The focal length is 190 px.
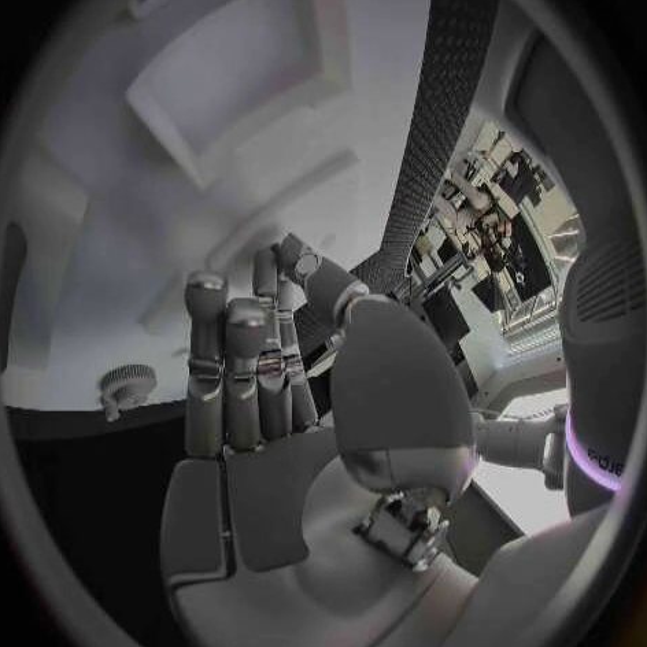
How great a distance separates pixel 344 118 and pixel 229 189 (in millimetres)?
71

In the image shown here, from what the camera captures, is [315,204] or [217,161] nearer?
[217,161]

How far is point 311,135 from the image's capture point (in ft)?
0.255

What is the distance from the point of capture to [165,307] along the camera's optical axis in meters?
0.103

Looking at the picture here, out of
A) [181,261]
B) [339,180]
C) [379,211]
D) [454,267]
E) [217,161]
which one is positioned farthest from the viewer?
[454,267]

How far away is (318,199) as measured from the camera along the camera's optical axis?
0.379 feet

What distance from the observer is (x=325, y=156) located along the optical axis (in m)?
0.094

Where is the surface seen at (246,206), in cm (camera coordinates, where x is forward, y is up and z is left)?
(9.2, 5.4, 4.4)

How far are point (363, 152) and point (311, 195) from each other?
4.7cm

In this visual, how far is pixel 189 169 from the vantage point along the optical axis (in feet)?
0.188

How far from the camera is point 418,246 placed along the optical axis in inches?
46.76

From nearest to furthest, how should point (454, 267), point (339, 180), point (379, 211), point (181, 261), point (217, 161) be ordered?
point (217, 161), point (181, 261), point (339, 180), point (379, 211), point (454, 267)

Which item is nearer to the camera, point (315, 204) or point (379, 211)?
point (315, 204)

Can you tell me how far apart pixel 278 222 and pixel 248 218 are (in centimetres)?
2.1

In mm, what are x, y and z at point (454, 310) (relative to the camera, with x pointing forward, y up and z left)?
(1101, 72, -917)

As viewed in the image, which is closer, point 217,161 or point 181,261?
point 217,161

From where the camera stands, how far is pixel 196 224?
80 mm

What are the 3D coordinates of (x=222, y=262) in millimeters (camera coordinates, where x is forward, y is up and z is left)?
(111, 33, 68)

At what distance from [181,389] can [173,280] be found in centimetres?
21.2

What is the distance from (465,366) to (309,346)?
13.999ft

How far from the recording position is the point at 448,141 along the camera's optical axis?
0.137m

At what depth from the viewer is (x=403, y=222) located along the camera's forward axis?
0.813 ft

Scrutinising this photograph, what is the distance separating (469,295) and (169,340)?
431.2 centimetres
